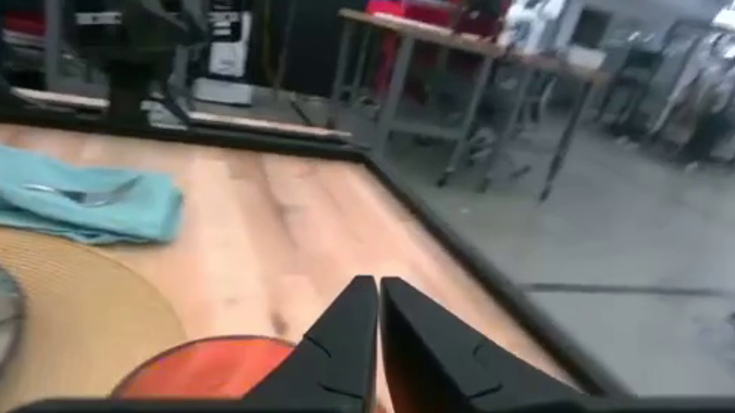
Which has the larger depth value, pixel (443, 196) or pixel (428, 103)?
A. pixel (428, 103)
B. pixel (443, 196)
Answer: A
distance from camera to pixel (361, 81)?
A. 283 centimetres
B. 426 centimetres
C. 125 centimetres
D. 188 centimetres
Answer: B
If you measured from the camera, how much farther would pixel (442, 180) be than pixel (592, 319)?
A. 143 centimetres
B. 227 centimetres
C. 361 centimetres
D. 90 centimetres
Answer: A
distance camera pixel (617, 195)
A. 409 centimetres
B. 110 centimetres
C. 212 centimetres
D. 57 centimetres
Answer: A
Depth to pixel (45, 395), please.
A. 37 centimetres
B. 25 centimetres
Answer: B
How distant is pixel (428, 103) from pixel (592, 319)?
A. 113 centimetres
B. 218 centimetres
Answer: B
